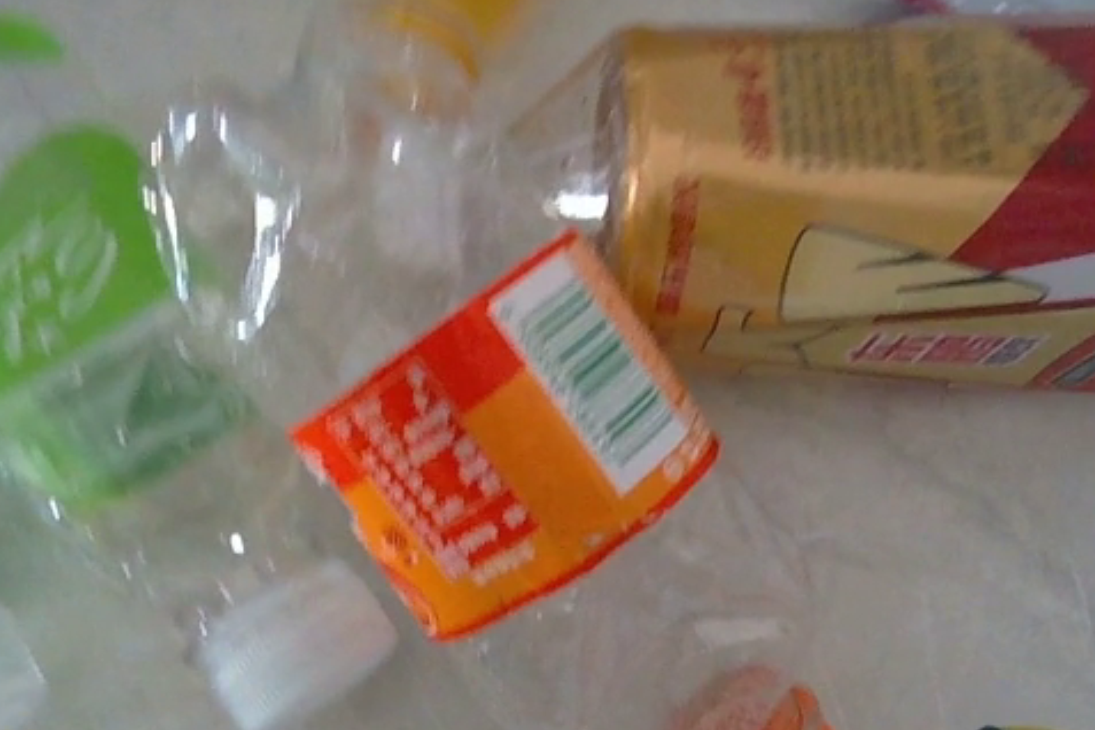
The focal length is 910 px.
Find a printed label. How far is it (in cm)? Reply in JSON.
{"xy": [533, 435], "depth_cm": 12.5}
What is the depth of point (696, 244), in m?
0.155
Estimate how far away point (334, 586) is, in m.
0.153
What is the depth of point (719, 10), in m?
0.237
